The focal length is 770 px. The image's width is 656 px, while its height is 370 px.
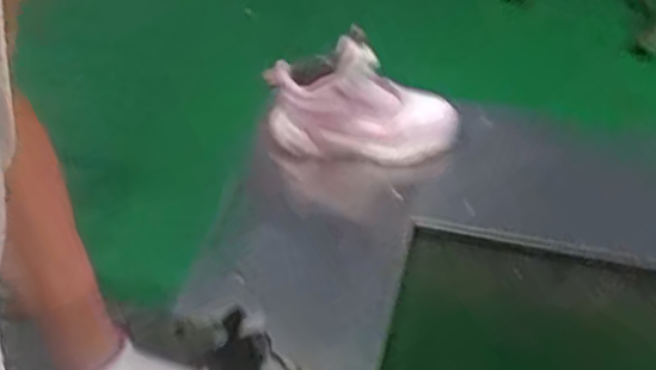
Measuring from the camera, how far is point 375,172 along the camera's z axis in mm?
1032

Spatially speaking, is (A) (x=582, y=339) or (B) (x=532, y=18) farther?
(B) (x=532, y=18)

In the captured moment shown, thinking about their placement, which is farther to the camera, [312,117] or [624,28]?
[624,28]

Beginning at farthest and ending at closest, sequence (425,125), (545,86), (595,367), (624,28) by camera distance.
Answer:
1. (545,86)
2. (624,28)
3. (425,125)
4. (595,367)

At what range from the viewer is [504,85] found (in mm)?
2487

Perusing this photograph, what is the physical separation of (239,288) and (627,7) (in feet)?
5.48

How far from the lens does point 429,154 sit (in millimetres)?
951

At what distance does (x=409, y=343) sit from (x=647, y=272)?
0.962ft

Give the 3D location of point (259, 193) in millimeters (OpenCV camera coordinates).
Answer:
(-91, 12, 1025)

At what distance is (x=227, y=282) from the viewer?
878 mm

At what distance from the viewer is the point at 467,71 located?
2600mm

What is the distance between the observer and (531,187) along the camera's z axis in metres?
2.65

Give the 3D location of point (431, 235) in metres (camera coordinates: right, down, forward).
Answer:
(0.124, 0.060, 0.913)

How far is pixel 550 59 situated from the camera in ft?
7.77

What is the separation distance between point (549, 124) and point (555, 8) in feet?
1.25

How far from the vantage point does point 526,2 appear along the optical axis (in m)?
2.41

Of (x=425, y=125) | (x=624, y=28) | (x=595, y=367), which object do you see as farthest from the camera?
(x=624, y=28)

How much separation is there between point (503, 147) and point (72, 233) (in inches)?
88.54

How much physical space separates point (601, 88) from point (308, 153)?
157.5cm

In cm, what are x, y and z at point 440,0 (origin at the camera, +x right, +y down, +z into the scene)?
(39.5, -64.8, 269.6)

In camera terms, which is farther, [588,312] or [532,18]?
[532,18]

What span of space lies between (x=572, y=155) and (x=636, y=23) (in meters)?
0.53

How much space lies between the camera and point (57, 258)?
55.0 cm
